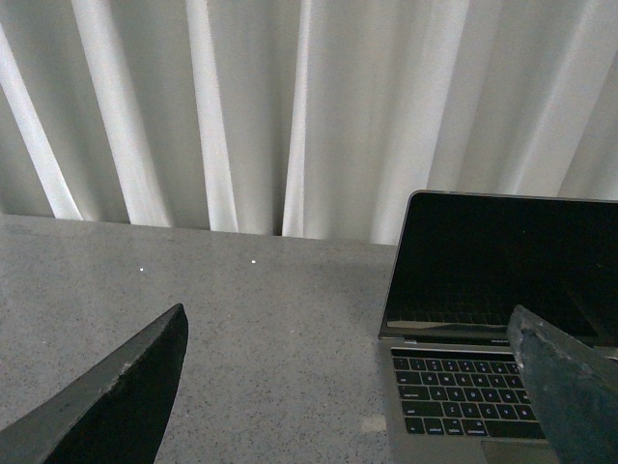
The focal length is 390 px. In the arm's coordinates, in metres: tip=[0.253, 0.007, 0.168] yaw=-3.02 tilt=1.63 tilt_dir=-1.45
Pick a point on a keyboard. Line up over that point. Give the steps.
Keyboard: at (454, 393)
Spot straight below the gripper: below the picture
Offset right in the picture ≈ 0.155 m
Offset up in the picture ≈ 0.210 m
Picture right, in the arm's axes = (cos(yaw), sin(yaw)) = (cos(-3.02), sin(-3.02)) = (-0.993, -0.121)
Picture up, in the arm's axes = (-sin(yaw), cos(yaw)) = (0.121, -0.993)
Move = offset right × picture right + offset up × picture up = 0.155 × (-0.993, -0.121) + 0.210 × (0.121, -0.993) = (-0.129, -0.227) m
New position = tip + move = (0.253, 0.007) + (-0.129, -0.227) = (0.124, -0.220) m
Length of the move = √((-0.129)² + (-0.227)²) = 0.261 m
Lined up already (within 0.02 m)? 0.261 ≥ 0.02, so no
